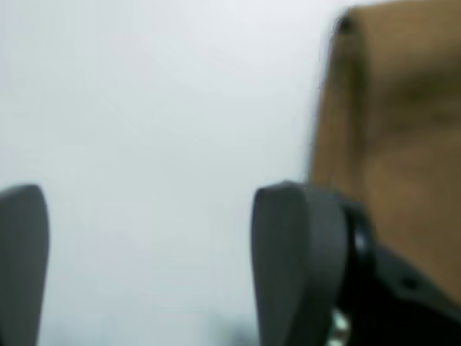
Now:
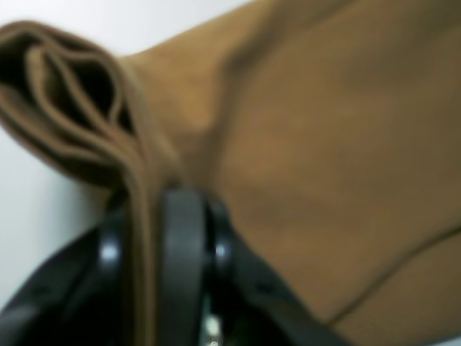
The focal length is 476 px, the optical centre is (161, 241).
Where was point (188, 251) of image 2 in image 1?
moved
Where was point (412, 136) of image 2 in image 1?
out of view
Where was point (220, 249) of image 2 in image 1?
on the gripper
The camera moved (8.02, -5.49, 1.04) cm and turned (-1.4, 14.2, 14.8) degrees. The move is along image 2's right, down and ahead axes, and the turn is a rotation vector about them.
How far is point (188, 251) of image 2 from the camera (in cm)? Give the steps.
Match in image 1: it moved, so can't triangulate
Depth ≈ 9.6 cm
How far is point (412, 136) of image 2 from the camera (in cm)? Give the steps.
Match in image 1: out of view, so can't triangulate
Depth ≈ 17.5 cm
